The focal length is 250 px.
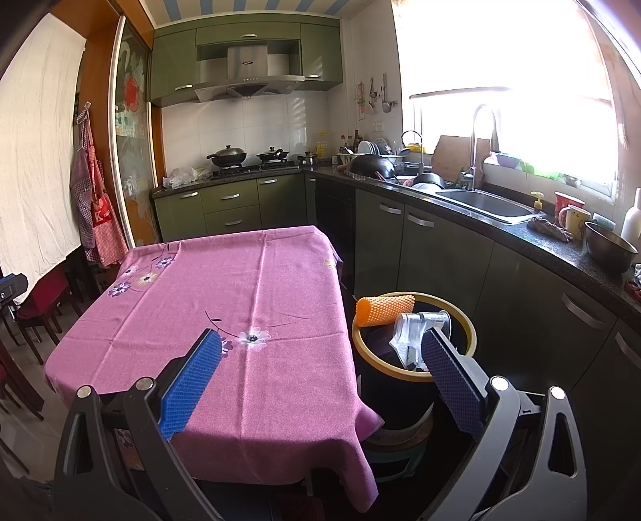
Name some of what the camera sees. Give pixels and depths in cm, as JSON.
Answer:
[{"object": "dark counter", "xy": [521, 241], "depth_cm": 43.9}, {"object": "orange bumpy tube", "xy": [385, 309], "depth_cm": 43.9}]

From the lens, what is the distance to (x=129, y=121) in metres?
1.114

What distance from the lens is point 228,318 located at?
387mm

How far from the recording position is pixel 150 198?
1595 millimetres

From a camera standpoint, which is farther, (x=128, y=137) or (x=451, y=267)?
(x=128, y=137)

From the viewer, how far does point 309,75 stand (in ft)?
5.680

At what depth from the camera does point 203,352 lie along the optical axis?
9.2 cm

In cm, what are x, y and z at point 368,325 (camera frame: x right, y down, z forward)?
(9.1, 10.8, 42.4)

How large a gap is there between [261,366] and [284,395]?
5.6 cm

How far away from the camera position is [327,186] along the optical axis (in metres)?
1.550

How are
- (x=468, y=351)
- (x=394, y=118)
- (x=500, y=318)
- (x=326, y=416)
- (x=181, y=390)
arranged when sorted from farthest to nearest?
1. (x=394, y=118)
2. (x=500, y=318)
3. (x=468, y=351)
4. (x=326, y=416)
5. (x=181, y=390)

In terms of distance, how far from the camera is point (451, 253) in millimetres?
690

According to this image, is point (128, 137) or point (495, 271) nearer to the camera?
point (495, 271)

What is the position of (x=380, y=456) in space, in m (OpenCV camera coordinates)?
(0.165, 0.504, 0.488)

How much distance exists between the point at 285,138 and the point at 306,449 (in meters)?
2.526

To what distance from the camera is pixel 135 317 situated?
15.01 inches

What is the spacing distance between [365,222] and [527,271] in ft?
2.738

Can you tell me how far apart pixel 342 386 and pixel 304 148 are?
2.469 metres
